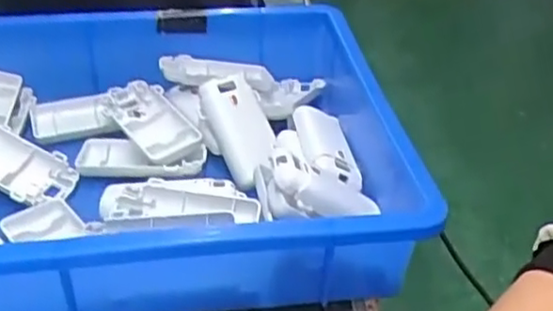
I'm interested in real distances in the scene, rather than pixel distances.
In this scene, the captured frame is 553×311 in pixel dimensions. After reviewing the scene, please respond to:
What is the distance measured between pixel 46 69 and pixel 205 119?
18.6 cm

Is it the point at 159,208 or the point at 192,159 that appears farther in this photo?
the point at 192,159

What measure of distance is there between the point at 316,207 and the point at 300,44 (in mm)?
247

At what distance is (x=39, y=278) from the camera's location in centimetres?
36.2

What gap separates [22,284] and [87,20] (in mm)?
291

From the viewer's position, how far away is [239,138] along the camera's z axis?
53.4 cm

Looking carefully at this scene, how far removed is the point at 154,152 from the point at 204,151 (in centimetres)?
3.8

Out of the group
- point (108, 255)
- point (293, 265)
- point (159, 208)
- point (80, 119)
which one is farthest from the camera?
point (80, 119)

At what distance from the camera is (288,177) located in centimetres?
41.6

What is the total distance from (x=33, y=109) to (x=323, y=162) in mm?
266

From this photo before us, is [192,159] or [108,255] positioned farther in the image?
[192,159]

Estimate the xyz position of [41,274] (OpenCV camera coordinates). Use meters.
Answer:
(-0.124, 0.063, 0.360)

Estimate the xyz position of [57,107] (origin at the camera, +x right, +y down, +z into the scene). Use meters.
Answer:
(-0.190, -0.042, 0.589)

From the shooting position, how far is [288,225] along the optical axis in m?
0.367

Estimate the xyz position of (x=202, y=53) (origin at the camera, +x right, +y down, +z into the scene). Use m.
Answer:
(-0.068, -0.095, 0.629)

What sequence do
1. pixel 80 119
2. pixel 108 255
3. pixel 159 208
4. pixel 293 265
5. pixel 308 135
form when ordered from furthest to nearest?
pixel 80 119 → pixel 308 135 → pixel 159 208 → pixel 293 265 → pixel 108 255

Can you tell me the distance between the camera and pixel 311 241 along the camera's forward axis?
0.372m

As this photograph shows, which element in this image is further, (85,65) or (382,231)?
(85,65)

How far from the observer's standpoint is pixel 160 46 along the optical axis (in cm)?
61.2

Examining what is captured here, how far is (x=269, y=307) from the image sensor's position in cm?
42.1

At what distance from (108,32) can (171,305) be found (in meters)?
0.284

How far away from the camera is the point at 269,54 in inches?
25.21

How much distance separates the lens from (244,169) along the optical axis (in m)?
0.528
